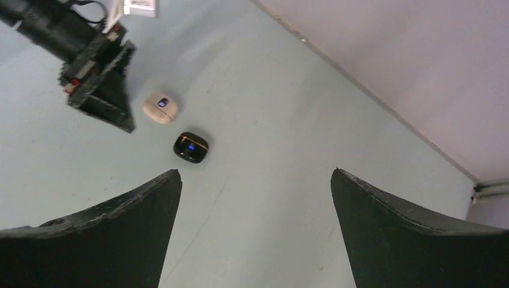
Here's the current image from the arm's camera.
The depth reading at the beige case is 436 millimetres.
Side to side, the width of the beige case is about 55 millimetres.
